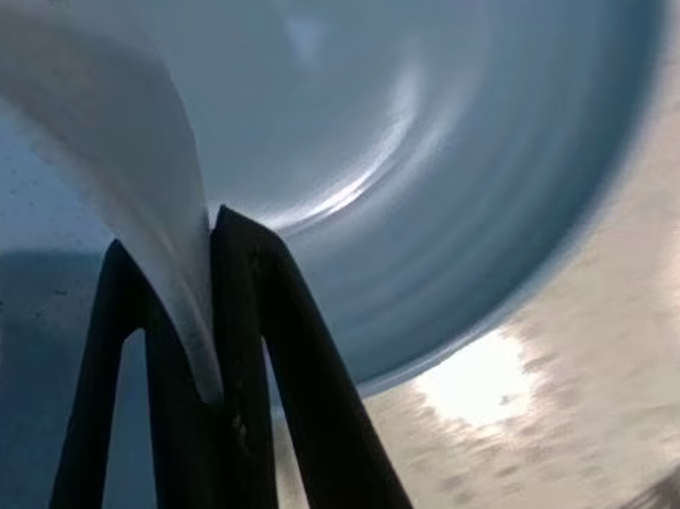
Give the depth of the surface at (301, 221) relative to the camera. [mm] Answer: 233 millimetres
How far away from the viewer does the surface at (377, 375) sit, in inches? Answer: 8.3 inches
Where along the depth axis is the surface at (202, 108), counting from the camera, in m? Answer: 0.229 metres
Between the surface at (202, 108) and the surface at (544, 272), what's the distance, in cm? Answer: 8.3 centimetres
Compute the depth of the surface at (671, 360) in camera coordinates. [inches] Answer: 9.2 inches
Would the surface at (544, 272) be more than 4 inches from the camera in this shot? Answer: yes
